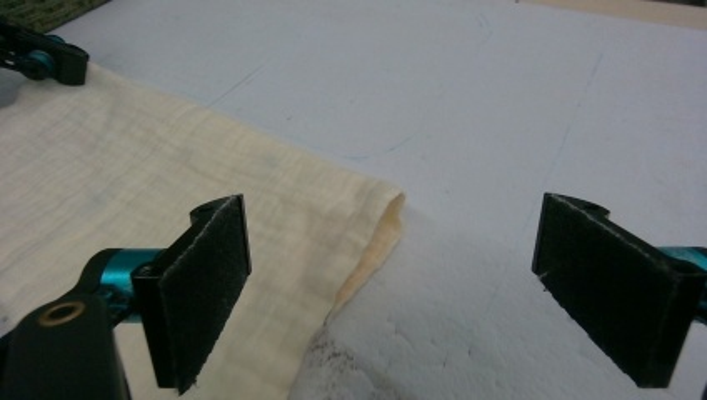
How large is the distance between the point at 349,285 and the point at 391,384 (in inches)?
1.62

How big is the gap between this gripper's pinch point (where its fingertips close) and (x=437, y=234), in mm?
59

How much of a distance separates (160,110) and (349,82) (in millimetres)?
131

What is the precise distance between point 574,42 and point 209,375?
282 mm

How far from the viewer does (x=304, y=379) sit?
0.13 metres

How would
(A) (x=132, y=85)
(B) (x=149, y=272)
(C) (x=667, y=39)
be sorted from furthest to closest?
(A) (x=132, y=85), (C) (x=667, y=39), (B) (x=149, y=272)

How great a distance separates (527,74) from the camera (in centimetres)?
22.4

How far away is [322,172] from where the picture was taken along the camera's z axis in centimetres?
19.4

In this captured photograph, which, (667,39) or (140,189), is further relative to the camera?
(667,39)

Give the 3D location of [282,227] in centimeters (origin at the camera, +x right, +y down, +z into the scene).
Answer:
(-3.4, 1.4, 17.5)

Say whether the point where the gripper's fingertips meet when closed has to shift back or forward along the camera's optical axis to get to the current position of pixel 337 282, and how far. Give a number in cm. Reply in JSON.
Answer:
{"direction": "forward", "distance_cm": 4.2}

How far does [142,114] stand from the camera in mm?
249

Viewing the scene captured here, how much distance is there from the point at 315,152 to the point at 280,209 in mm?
41

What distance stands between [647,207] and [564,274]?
0.11 m

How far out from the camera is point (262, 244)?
0.561 ft

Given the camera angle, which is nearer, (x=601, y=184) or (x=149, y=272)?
(x=149, y=272)

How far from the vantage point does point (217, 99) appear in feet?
0.82

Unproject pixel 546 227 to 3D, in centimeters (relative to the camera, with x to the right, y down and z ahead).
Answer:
(5.1, 0.7, 9.5)

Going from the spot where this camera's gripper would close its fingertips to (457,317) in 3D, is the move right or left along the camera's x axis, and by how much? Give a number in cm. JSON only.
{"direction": "right", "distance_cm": 3.1}

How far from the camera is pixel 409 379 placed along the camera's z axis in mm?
128

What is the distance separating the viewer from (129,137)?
0.23 meters

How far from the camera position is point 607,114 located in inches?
7.66

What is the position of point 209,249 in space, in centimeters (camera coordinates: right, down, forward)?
(-3.2, 1.1, 8.1)

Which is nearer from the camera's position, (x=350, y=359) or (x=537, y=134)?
(x=350, y=359)

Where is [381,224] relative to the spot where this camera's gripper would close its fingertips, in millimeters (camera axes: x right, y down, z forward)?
(4, 5, 57)

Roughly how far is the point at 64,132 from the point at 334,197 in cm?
20.6

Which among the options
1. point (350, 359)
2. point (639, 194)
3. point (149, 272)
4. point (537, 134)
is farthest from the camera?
point (537, 134)
